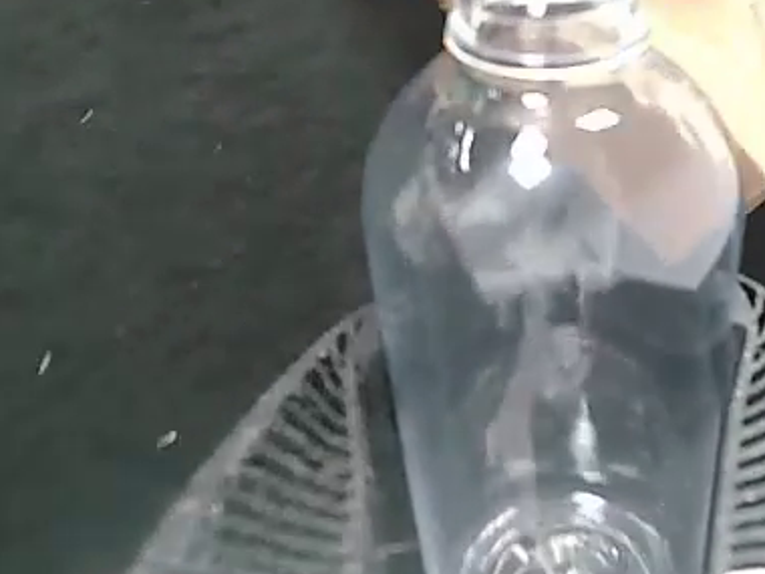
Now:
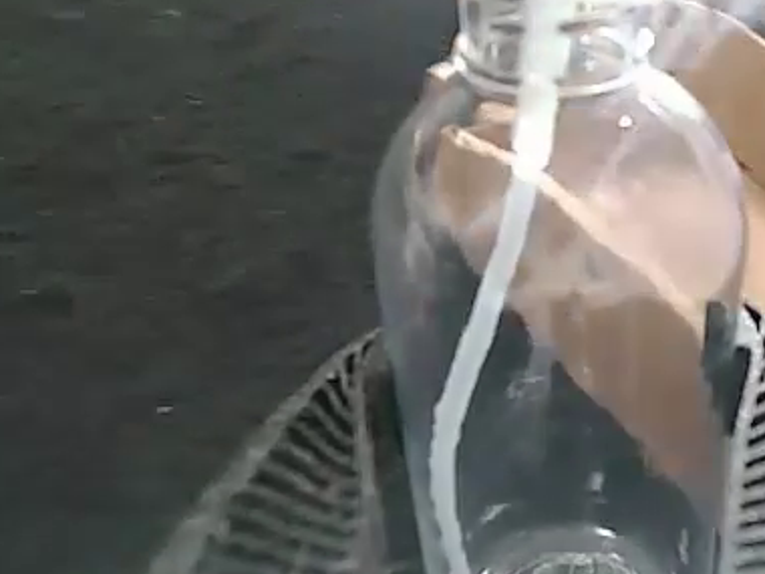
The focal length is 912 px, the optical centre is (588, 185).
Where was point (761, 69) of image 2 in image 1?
out of view
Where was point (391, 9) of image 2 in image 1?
out of view
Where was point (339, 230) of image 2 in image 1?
out of view
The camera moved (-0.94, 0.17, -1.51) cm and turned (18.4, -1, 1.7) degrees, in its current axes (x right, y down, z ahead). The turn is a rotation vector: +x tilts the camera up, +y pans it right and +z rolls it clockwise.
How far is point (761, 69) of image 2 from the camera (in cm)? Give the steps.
Match in image 1: out of view, so can't triangulate
Depth by eye ≈ 34.4 cm
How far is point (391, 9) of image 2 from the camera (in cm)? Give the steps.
Match in image 1: out of view, so can't triangulate
Depth by eye ≈ 36.7 cm
